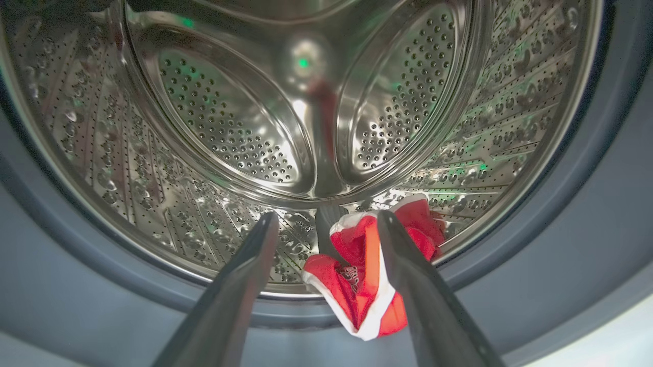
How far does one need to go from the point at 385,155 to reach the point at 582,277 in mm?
338

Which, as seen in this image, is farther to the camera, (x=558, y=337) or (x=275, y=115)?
(x=275, y=115)

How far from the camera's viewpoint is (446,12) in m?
0.327

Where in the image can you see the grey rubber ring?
(560, 245)

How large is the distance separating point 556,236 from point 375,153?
1.045ft

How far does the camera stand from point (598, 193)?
12.1 cm

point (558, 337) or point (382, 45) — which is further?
point (382, 45)

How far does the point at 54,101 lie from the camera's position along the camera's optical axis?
231mm

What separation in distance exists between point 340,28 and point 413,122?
7.26 inches

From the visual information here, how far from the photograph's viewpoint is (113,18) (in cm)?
29.7

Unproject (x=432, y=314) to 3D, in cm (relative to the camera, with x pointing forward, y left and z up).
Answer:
(6.2, -2.7, -2.9)

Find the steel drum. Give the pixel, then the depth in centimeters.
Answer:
[229,118], 40.3 centimeters

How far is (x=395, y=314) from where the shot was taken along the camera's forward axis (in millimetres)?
173

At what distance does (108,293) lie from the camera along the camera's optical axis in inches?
5.56

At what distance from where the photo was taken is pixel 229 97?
38.7cm

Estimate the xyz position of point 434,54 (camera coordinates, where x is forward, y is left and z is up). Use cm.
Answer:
(36.0, -15.9, 21.3)

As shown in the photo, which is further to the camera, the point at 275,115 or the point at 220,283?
the point at 275,115

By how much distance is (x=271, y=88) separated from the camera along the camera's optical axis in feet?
1.251
